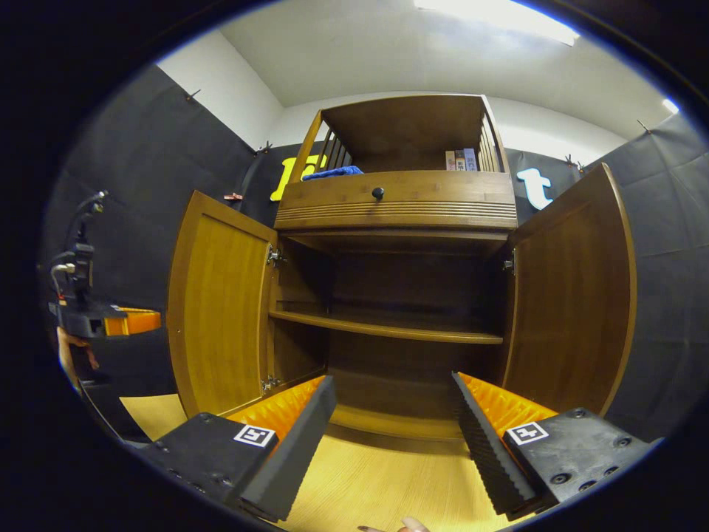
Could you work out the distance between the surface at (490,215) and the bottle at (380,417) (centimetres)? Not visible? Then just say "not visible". not visible
Can you tell if the blue folded cloth is closer to the camera than the surface at (430,429)? Reply YES or NO. Not visible? Then just say "not visible". NO
I'd like the distance from the camera to the surface at (375,207). [centimetres] 49.2 centimeters
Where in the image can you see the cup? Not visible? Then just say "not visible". not visible
